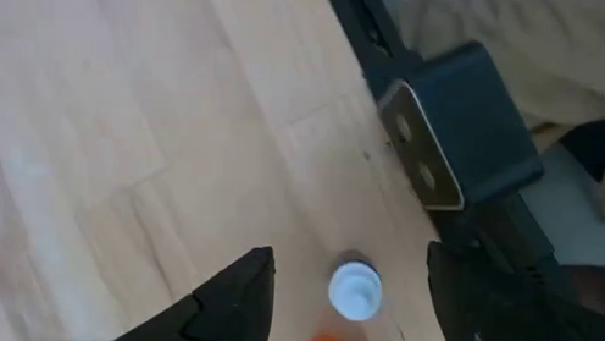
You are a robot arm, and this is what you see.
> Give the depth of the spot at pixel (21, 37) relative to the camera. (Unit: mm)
The depth is 180mm.
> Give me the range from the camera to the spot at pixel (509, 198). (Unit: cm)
Maybe 11.9cm.
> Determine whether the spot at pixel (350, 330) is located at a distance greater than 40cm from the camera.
No.
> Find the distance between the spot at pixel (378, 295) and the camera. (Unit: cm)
It's 12.3cm away.
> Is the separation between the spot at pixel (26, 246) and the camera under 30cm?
Yes.
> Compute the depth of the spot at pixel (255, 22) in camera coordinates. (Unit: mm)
Depth: 171mm.
